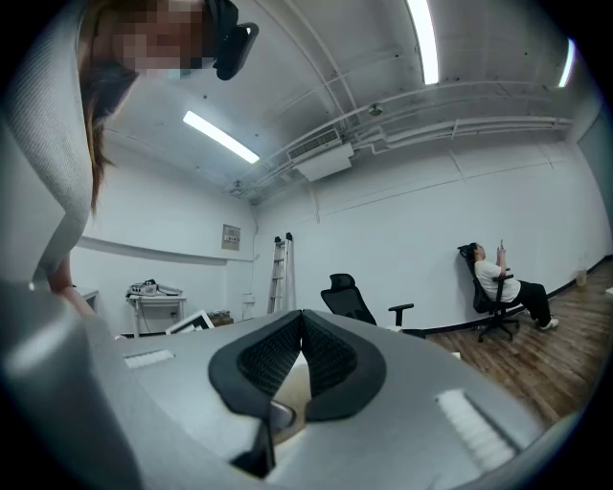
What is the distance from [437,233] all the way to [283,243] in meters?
2.498

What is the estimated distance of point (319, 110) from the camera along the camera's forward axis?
5.739 feet

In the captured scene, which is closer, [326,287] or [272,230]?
[326,287]

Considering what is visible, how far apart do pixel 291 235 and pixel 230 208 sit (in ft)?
4.965

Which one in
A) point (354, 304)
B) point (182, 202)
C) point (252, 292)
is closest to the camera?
point (354, 304)

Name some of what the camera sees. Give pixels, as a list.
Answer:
- chair (481,300)

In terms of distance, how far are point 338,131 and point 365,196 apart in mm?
1114

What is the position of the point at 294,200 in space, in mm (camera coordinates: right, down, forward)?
(-217, -810, 2940)

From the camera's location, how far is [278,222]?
304.9 centimetres

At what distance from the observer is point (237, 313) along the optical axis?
2593 millimetres

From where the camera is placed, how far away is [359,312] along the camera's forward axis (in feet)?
3.929

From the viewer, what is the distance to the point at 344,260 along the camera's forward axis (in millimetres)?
2177

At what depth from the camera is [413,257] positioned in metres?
1.656

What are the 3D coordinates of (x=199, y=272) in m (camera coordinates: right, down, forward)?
(-1.852, 0.580, 2.192)

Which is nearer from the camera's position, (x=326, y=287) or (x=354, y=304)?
(x=354, y=304)

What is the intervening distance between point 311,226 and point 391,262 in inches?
56.67

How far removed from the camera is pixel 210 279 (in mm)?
2330

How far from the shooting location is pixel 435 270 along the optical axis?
57.74 inches
